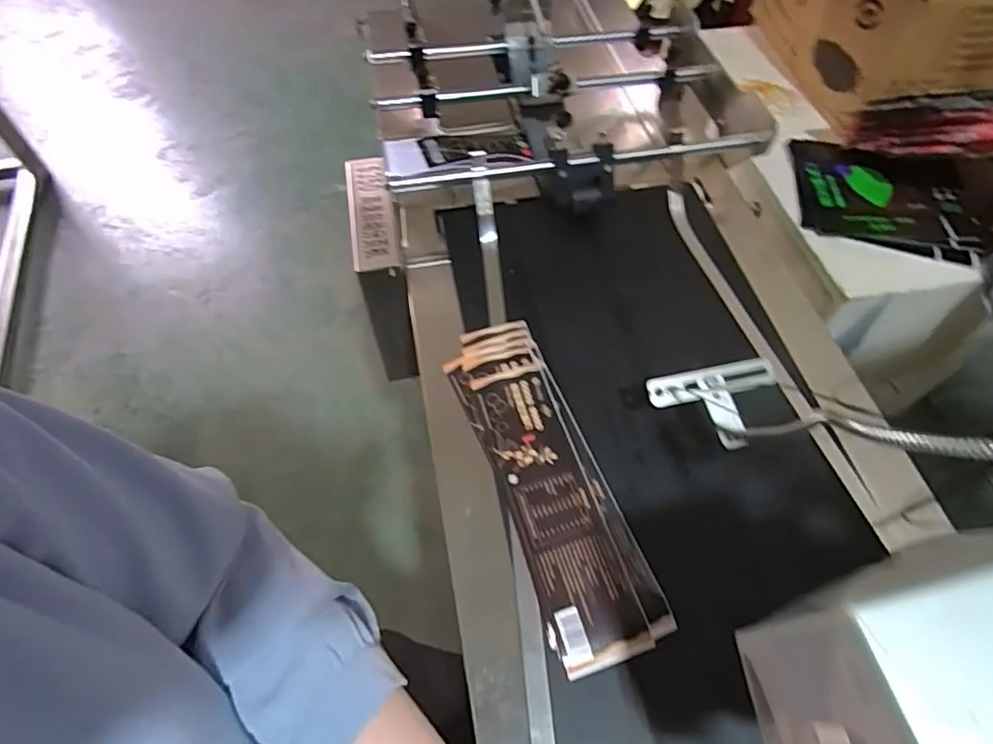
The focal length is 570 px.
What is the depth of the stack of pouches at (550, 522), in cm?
46.6
